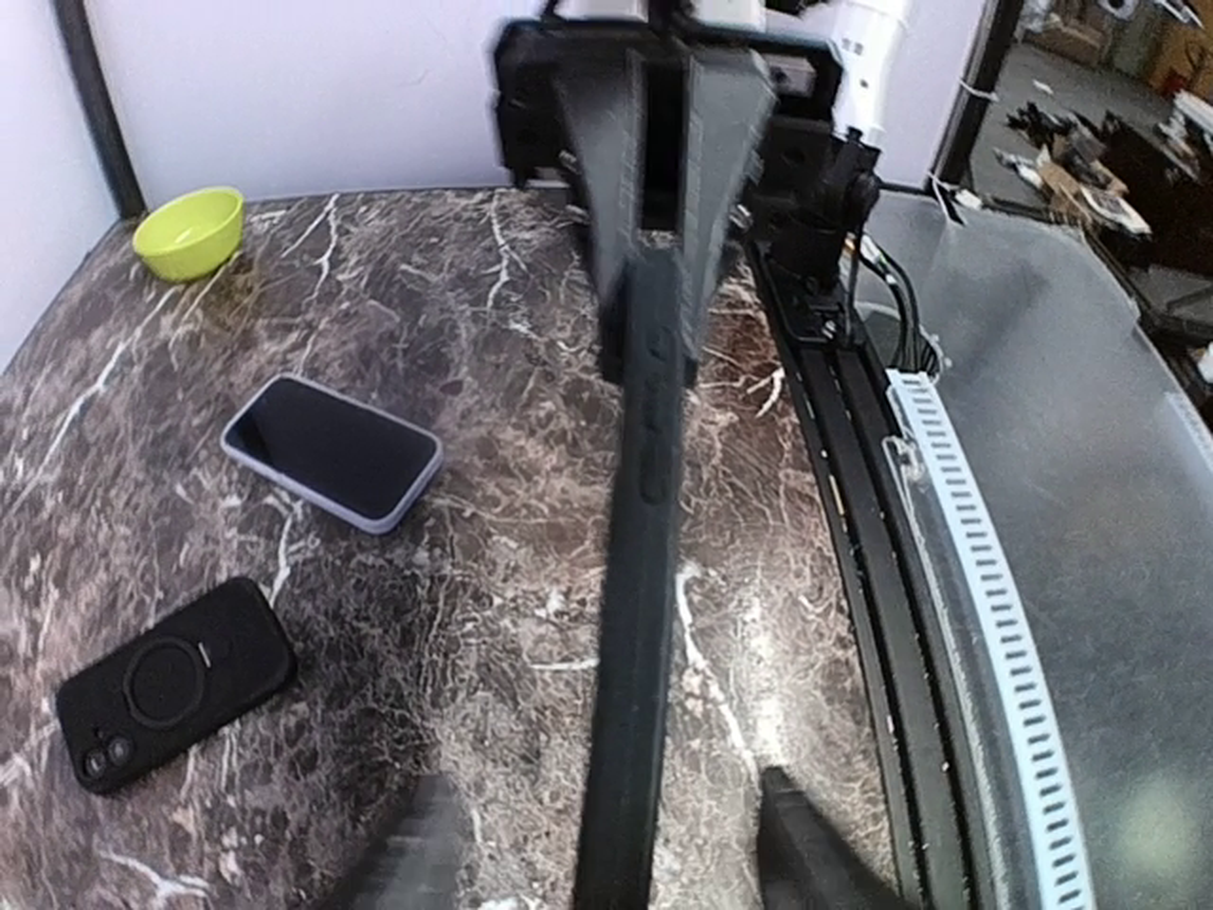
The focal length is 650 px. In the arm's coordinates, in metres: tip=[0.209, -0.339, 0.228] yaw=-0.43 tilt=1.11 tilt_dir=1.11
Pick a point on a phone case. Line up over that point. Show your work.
Phone case: at (217, 655)
Where the gripper would land: (606, 803)
Gap right in the picture ≈ -0.194 m
Gap up in the picture ≈ 0.092 m
Picture right, in the arm's axes = (cos(yaw), sin(yaw)) = (cos(-0.43), sin(-0.43)) = (0.909, -0.417)
Picture up, in the arm's axes = (-sin(yaw), cos(yaw)) = (0.417, 0.909)
Move = gap right · picture right + gap up · picture up = -0.194 · (0.909, -0.417) + 0.092 · (0.417, 0.909) = (-0.138, 0.165) m
New position = tip + move = (0.209, -0.339) + (-0.138, 0.165) = (0.071, -0.174) m
Distance to move = √((-0.138)² + 0.165²) = 0.215 m
Lined up to begin with (within 0.02 m)? 0.215 ≥ 0.02, so no
